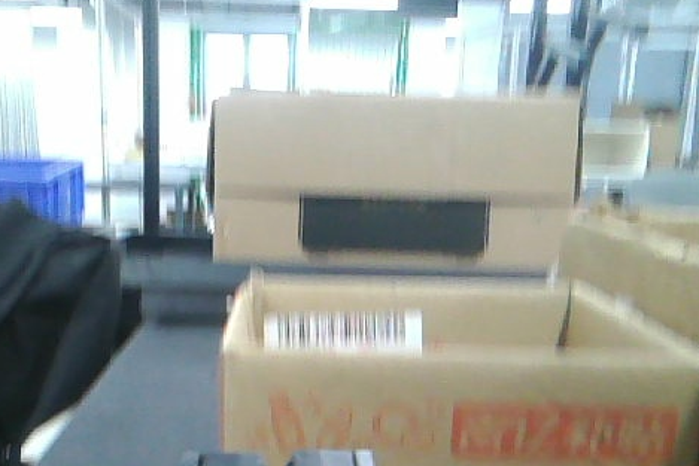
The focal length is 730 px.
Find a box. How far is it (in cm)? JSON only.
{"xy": [342, 180], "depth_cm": 96.7}
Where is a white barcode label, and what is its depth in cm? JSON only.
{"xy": [388, 331], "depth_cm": 35.1}
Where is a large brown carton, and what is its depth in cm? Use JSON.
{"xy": [686, 270], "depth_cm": 29.5}
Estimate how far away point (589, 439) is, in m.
0.27
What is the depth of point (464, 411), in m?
0.27
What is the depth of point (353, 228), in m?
0.98
